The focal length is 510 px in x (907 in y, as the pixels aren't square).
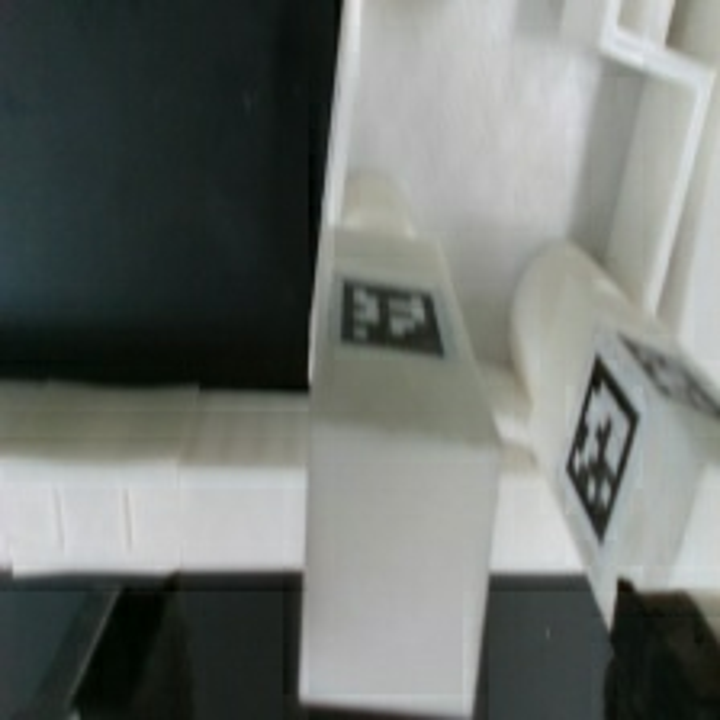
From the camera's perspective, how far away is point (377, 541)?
76mm

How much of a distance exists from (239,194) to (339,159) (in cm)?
3.8

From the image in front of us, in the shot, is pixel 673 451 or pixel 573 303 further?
pixel 573 303

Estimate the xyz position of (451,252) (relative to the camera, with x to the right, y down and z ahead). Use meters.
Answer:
(0.029, -0.019, 0.170)

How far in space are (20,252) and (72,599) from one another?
0.249ft

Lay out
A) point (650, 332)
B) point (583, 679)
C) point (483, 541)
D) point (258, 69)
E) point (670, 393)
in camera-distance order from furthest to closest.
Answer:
point (583, 679) → point (258, 69) → point (650, 332) → point (670, 393) → point (483, 541)

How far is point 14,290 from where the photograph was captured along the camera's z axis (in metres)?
0.162

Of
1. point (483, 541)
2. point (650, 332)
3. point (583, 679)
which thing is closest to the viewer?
point (483, 541)

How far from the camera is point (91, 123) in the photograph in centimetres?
15.3

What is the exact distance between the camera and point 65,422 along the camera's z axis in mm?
156

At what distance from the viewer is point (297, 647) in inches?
8.01

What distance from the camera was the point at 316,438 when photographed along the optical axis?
0.072m

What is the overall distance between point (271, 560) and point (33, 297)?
90mm

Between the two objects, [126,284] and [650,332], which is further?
[126,284]

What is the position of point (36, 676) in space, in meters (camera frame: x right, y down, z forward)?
(-0.127, 0.070, 0.197)

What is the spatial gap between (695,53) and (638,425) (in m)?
0.083

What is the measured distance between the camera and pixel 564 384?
0.452 feet

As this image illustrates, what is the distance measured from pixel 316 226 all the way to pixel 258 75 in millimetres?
31

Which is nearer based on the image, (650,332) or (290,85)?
(650,332)

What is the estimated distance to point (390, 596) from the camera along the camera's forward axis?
7.9cm

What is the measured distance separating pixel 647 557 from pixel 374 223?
0.257 feet

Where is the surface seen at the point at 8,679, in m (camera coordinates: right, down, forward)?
(-0.139, 0.071, 0.196)

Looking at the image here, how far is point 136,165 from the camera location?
157 millimetres
